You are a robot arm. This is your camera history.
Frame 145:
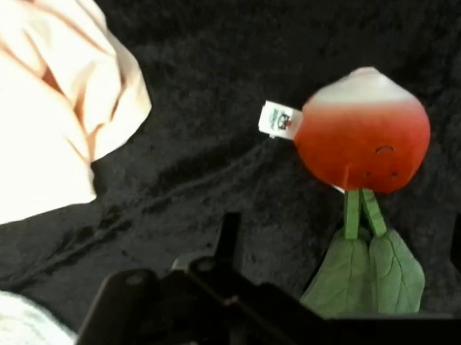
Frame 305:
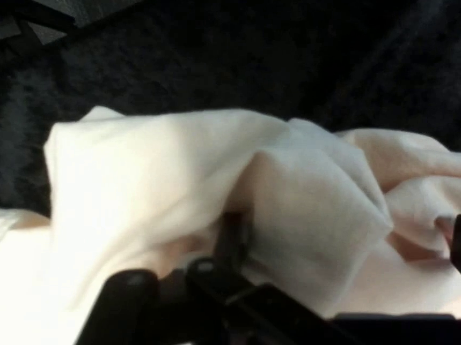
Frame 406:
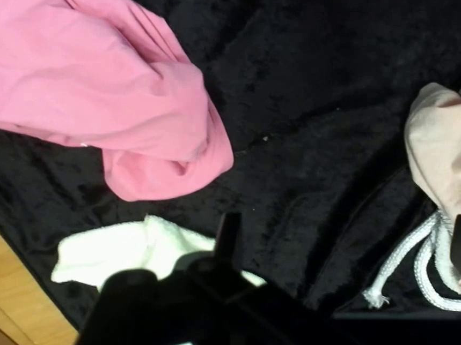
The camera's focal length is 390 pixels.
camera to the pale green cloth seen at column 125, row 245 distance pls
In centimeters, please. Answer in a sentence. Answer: In this image, the depth of the pale green cloth seen at column 125, row 245 is roughly 42.6 cm.
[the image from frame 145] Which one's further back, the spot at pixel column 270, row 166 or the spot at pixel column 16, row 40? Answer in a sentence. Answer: As for the spot at pixel column 270, row 166 and the spot at pixel column 16, row 40, the farther away is the spot at pixel column 270, row 166.
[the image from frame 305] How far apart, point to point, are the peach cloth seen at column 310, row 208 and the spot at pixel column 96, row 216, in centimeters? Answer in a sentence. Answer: The real-world distance between the peach cloth seen at column 310, row 208 and the spot at pixel column 96, row 216 is approximately 7.8 cm.
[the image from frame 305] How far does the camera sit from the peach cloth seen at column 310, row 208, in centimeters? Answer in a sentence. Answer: The distance from the camera to the peach cloth seen at column 310, row 208 is 13.8 cm.
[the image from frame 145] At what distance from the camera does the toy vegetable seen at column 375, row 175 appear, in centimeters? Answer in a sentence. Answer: Seen from the camera, the toy vegetable seen at column 375, row 175 lies at a depth of 23.1 cm.
